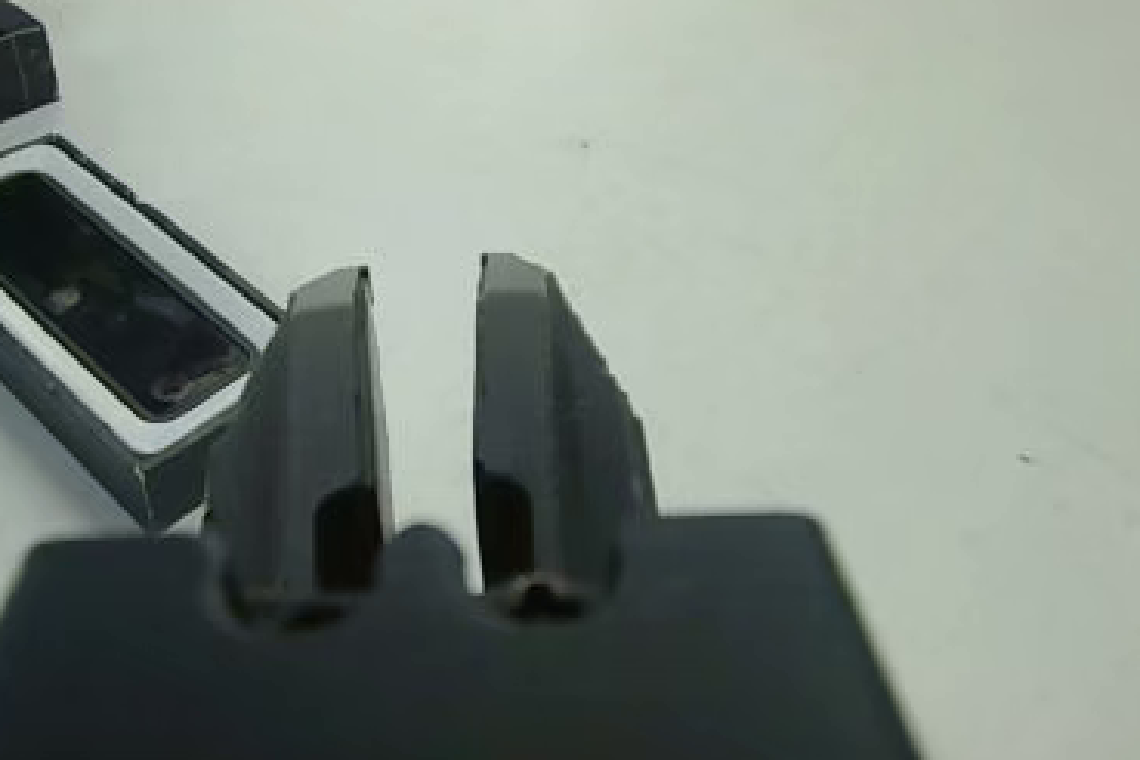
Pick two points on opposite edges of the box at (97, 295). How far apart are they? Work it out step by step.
True size ≈ 5.1 cm
Edges: (7, 383), (172, 224)
Size in the image = √((172 - 7)² + (383 - 224)²) = 229 px
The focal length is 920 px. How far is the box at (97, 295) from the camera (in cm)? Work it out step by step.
Depth = focal length × true size / size in the image = 920 × 5.1 / 229 = 20.5 cm
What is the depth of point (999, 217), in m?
0.303
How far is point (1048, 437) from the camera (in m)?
0.236
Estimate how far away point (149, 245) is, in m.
0.216
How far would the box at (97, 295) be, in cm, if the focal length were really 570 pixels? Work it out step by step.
Depth = focal length × true size / size in the image = 570 × 5.1 / 229 = 12.7 cm
